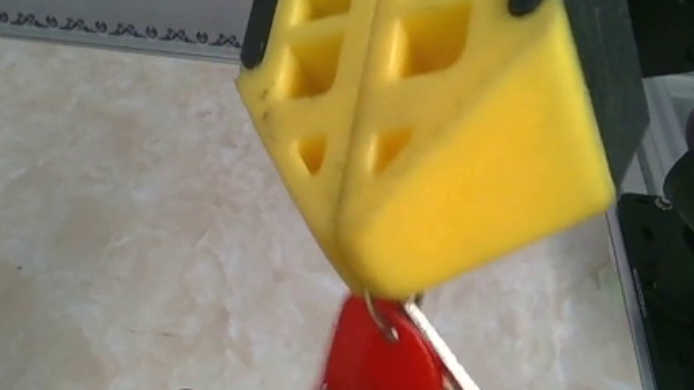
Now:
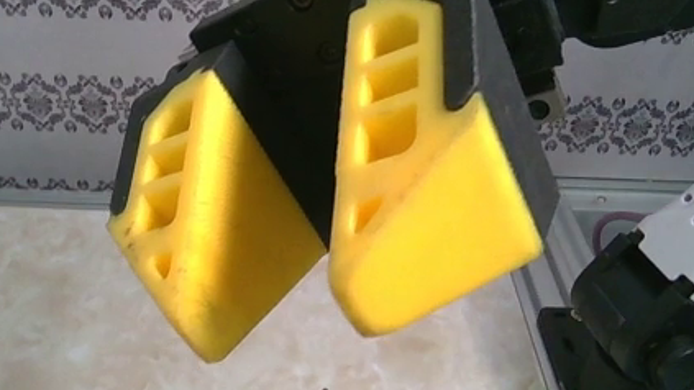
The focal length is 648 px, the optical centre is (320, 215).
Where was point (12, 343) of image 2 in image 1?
[78, 179]
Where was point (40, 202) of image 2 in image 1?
[107, 45]
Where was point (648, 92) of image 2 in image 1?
out of view
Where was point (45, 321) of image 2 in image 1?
[110, 161]
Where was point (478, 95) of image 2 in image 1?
moved
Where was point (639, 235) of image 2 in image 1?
out of view
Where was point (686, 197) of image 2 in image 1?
out of view
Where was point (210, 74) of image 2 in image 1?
moved
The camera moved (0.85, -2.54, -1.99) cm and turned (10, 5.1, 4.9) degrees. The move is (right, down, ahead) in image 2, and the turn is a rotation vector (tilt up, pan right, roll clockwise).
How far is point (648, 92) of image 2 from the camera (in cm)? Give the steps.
In image 1: out of view, so can't triangulate
Depth by eye ≈ 68.2 cm
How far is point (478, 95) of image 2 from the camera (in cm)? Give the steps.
In image 1: it moved, so can't triangulate
Depth by eye ≈ 9.5 cm
